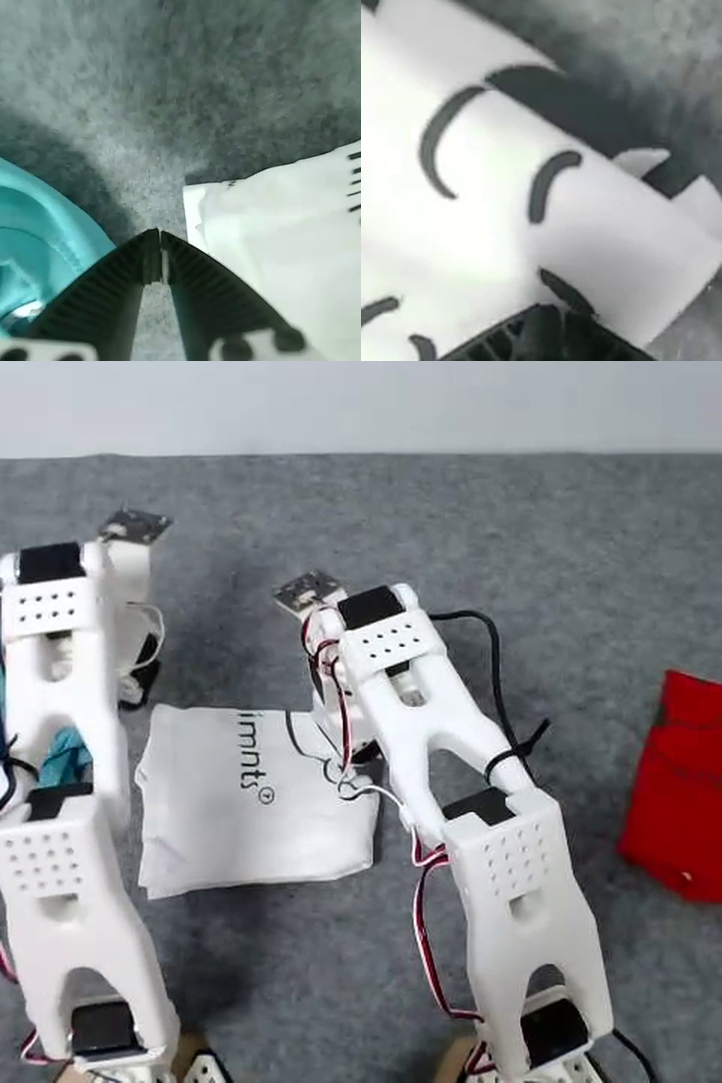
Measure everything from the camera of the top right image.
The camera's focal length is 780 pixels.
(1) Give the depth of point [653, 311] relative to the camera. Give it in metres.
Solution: around 0.119 m
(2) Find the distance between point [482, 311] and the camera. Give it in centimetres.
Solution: around 12.8 cm
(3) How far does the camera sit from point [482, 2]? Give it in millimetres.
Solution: around 107 mm
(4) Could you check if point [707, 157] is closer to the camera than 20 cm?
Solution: yes
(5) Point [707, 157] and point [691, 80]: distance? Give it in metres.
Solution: around 0.012 m
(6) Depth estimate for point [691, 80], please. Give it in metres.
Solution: around 0.109 m
